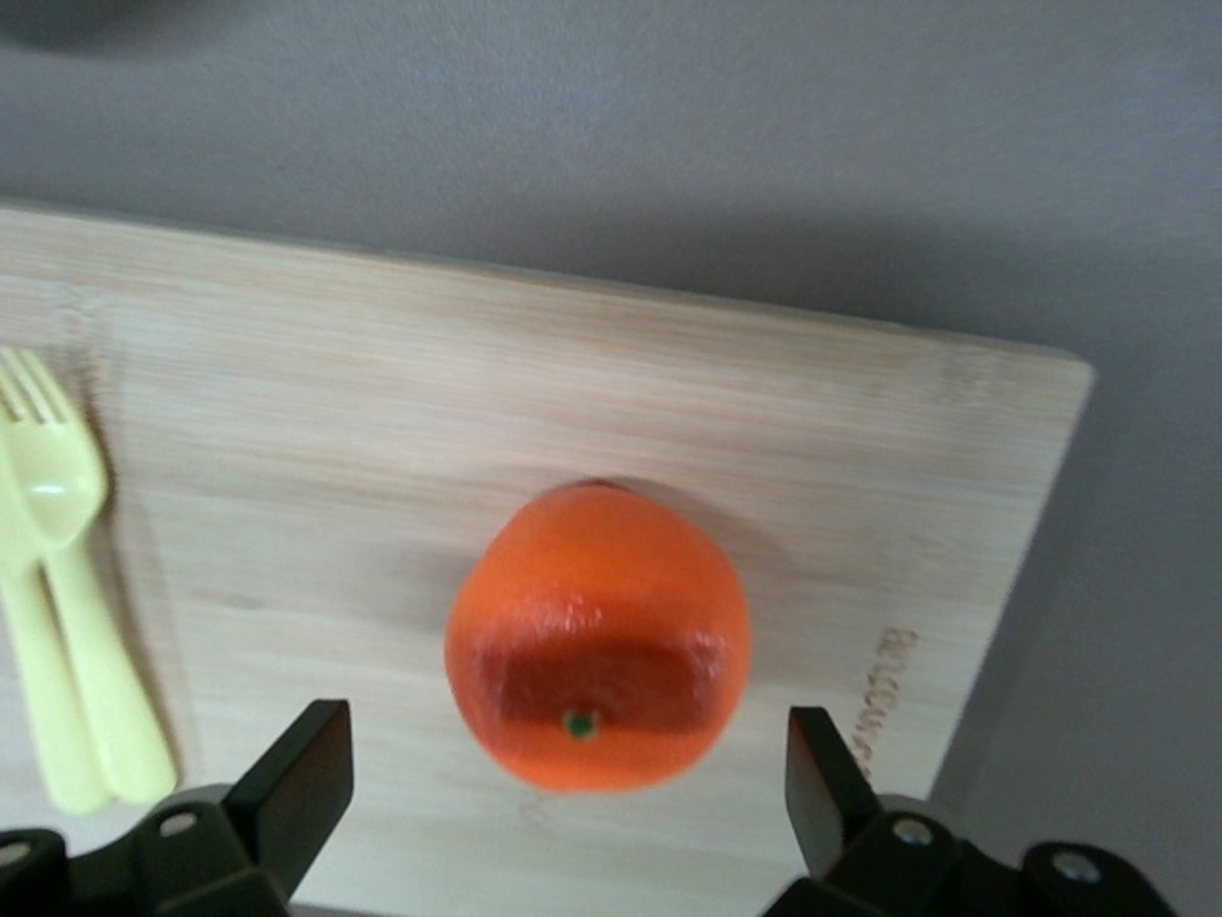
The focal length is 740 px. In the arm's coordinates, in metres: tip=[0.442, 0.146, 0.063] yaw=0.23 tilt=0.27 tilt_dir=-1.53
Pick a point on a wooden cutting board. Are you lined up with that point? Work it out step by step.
Wooden cutting board: at (325, 421)
Where the gripper would land: (572, 734)
Error right in the image ≈ -0.070 m
Error up in the image ≈ 0.060 m
Image right, in the arm's axes = (cos(yaw), sin(yaw)) = (cos(0.23), sin(0.23)) = (0.974, 0.228)
Image up, in the arm's axes = (-sin(yaw), cos(yaw)) = (-0.228, 0.974)
Move = error right * image right + error up * image up = -0.070 * (0.974, 0.228) + 0.060 * (-0.228, 0.974) = (-0.082, 0.042) m
Target = tip + move = (0.442, 0.146) + (-0.082, 0.042) = (0.360, 0.188) m
Distance to move = sqrt((-0.082)^2 + 0.042^2) = 0.092 m
Lined up (within 0.02 m)? 0.092 >= 0.02, so no
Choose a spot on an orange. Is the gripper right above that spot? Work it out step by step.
Orange: at (600, 629)
Where the gripper would land: (572, 734)
Error right in the image ≈ 0.006 m
Error up in the image ≈ 0.026 m
Image right, in the arm's axes = (cos(yaw), sin(yaw)) = (cos(0.23), sin(0.23)) = (0.974, 0.228)
Image up, in the arm's axes = (-sin(yaw), cos(yaw)) = (-0.228, 0.974)
Move = error right * image right + error up * image up = 0.006 * (0.974, 0.228) + 0.026 * (-0.228, 0.974) = (0.000, 0.027) m
Target = tip + move = (0.442, 0.146) + (0.000, 0.027) = (0.442, 0.173) m
Distance to move = sqrt(0.000^2 + 0.027^2) = 0.027 m
Lined up (within 0.02 m)? 0.027 >= 0.02, so no
